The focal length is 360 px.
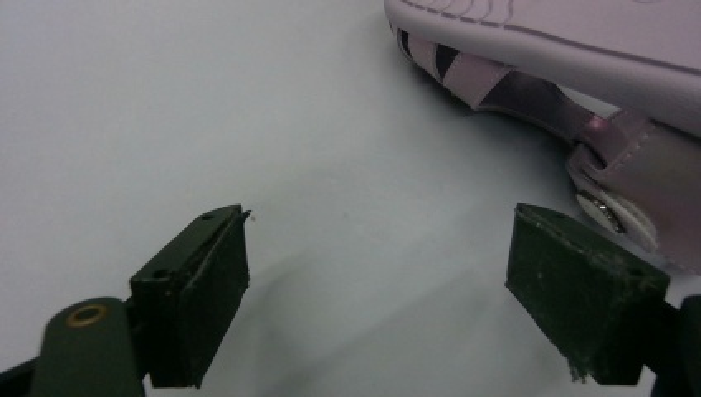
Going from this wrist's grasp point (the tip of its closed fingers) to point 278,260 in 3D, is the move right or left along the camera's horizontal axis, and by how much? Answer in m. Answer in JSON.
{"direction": "left", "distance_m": 0.033}

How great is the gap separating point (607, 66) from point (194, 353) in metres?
0.112

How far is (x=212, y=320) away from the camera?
0.071 metres

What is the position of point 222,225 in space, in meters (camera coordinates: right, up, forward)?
(-0.028, -0.006, 0.079)

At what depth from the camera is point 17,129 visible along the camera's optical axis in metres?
0.145

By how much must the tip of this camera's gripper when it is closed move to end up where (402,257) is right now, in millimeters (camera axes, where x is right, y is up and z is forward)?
(8, -12, 5)

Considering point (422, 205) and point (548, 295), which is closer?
point (548, 295)

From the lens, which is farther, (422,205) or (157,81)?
(157,81)

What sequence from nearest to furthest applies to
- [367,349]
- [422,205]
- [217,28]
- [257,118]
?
[367,349]
[422,205]
[257,118]
[217,28]

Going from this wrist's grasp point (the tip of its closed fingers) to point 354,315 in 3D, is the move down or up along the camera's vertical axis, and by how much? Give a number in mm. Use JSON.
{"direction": "down", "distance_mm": 28}

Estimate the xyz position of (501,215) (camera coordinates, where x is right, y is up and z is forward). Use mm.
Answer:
(53, -6, 127)

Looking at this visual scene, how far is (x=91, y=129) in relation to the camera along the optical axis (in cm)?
14.6

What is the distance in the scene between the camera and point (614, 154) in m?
0.124

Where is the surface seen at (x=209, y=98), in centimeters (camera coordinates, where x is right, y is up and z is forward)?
(-6.2, 4.4, 15.6)

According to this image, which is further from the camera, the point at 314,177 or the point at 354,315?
the point at 314,177

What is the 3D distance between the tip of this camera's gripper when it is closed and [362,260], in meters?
0.015

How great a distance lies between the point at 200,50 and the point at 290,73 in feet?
0.157

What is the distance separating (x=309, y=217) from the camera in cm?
12.6

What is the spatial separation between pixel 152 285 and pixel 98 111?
12.8cm

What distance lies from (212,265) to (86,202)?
8.9 cm

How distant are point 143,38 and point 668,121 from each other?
0.692 ft

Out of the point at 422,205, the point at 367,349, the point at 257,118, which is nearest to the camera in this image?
the point at 367,349

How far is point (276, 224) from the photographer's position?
0.407ft

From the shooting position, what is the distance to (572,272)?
0.235 feet

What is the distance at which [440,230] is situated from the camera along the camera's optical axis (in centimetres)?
12.3

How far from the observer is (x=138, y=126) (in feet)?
0.481

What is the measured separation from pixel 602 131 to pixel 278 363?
13.7 centimetres
